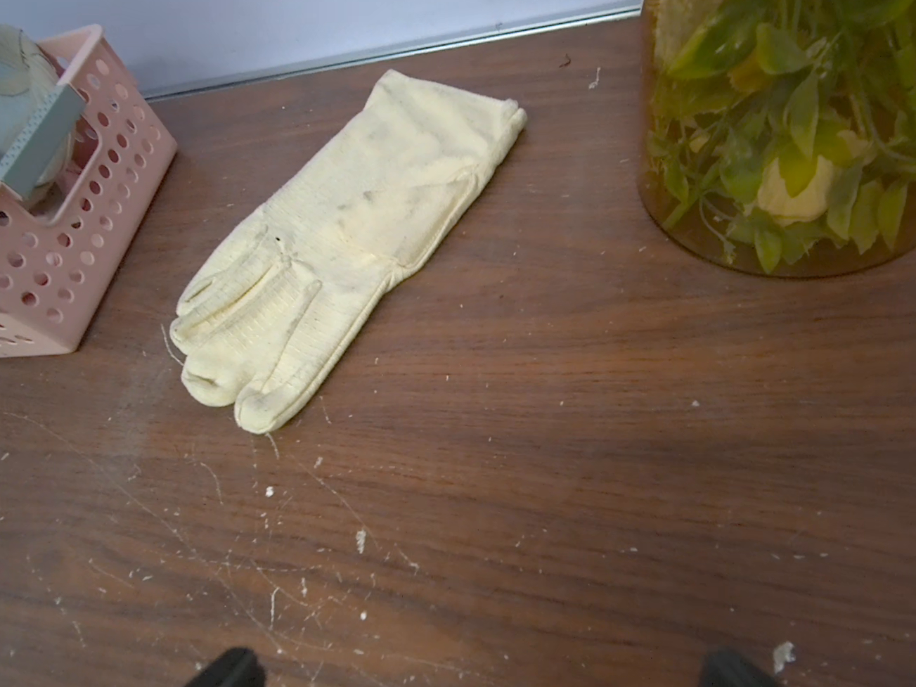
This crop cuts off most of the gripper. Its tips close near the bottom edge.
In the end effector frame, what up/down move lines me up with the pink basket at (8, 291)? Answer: The pink basket is 0.7 inches up.
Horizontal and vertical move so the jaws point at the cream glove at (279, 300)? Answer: Shift 4.3 inches to the left and 0.5 inches up.
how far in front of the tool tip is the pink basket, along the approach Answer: 8.5 inches in the pointing direction.
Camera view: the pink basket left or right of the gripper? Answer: My answer: left.
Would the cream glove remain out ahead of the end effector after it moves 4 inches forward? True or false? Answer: True.
